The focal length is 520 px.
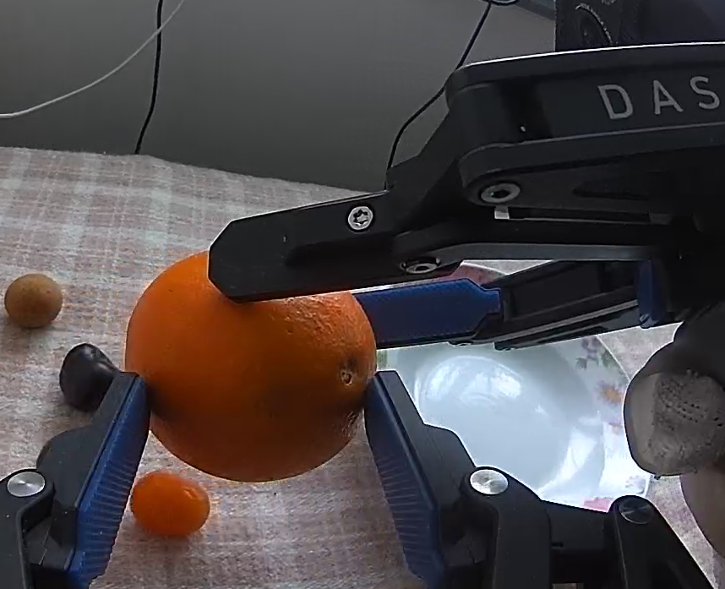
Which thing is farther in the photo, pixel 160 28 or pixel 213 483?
pixel 160 28

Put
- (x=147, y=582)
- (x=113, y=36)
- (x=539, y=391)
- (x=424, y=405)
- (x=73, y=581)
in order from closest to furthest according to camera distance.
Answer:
(x=73, y=581)
(x=147, y=582)
(x=424, y=405)
(x=539, y=391)
(x=113, y=36)

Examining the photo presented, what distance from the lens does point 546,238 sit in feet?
0.281

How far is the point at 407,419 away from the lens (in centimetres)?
10.3

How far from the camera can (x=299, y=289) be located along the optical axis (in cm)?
10.4

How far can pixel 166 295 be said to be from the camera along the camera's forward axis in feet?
0.387

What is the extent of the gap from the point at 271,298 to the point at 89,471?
51 mm

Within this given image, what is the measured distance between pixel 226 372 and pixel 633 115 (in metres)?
0.092

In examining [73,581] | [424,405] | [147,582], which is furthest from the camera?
[424,405]

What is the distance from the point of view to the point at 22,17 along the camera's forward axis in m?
0.319

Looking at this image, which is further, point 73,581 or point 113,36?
point 113,36

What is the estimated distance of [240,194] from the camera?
0.334 metres

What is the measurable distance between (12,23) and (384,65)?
1.107ft

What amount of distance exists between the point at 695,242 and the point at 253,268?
98mm

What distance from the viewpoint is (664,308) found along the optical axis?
107 mm

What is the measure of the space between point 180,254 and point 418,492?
0.224 meters

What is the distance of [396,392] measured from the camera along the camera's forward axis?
11.3 centimetres

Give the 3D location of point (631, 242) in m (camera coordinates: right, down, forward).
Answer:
(0.052, -0.009, 0.090)

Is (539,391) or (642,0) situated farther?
(539,391)

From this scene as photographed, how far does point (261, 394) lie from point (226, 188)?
0.822 feet

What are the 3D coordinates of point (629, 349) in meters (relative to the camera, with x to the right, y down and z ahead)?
(0.214, 0.046, 0.374)

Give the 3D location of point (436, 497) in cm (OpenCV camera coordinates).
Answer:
(1.3, 3.3, 8.1)

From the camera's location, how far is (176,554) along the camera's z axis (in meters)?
0.161
